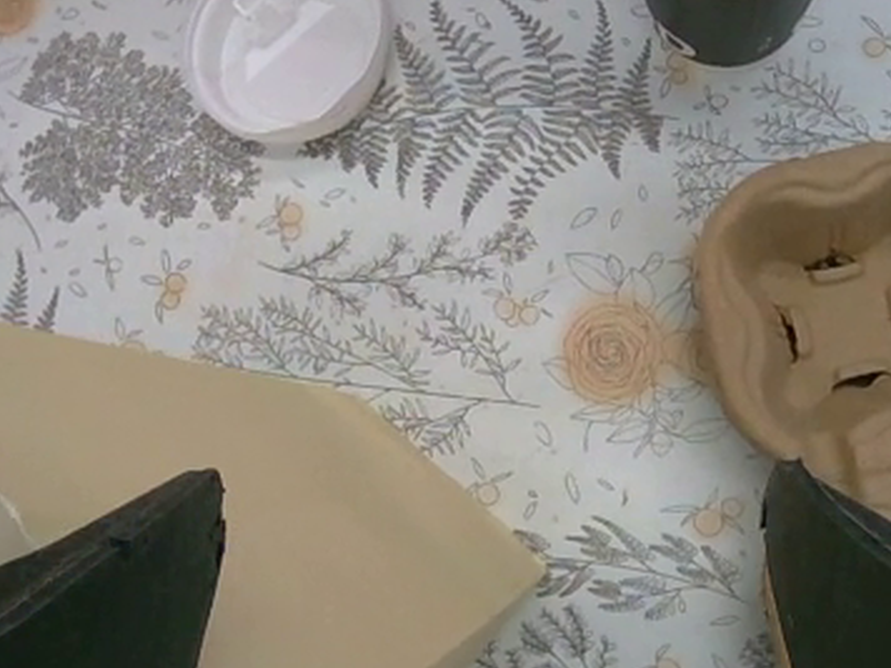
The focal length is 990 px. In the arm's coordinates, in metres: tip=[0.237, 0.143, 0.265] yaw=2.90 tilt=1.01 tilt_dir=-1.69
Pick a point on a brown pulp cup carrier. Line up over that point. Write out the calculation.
Brown pulp cup carrier: at (864, 276)
Going straight down, the gripper lands at: (617, 494)
Offset right in the picture ≈ 0.094 m
Offset up in the picture ≈ 0.080 m
Picture right, in the arm's axes = (cos(yaw), sin(yaw)) = (cos(2.90), sin(2.90)) = (-0.971, 0.239)
Picture up, in the arm's axes = (-sin(yaw), cos(yaw)) = (-0.239, -0.971)
Move = offset right · picture right + offset up · picture up = 0.094 · (-0.971, 0.239) + 0.080 · (-0.239, -0.971) = (-0.110, -0.055) m
New position = tip + move = (0.237, 0.143) + (-0.110, -0.055) = (0.127, 0.088) m
Distance to move = √((-0.110)² + (-0.055)²) = 0.123 m
Lined up before the move (within 0.02 m)? 0.123 ≥ 0.02, so no
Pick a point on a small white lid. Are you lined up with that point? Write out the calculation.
Small white lid: at (286, 51)
Going straight down, the gripper lands at: (617, 494)
Offset right in the picture ≈ -0.140 m
Offset up in the picture ≈ 0.191 m
Picture right, in the arm's axes = (cos(yaw), sin(yaw)) = (cos(2.90), sin(2.90)) = (-0.971, 0.239)
Picture up, in the arm's axes = (-sin(yaw), cos(yaw)) = (-0.239, -0.971)
Move = offset right · picture right + offset up · picture up = -0.140 · (-0.971, 0.239) + 0.191 · (-0.239, -0.971) = (0.090, -0.219) m
New position = tip + move = (0.237, 0.143) + (0.090, -0.219) = (0.327, -0.076) m
Distance to move = √(0.090² + (-0.219)²) = 0.237 m
Lined up (within 0.02 m)? 0.237 ≥ 0.02, so no
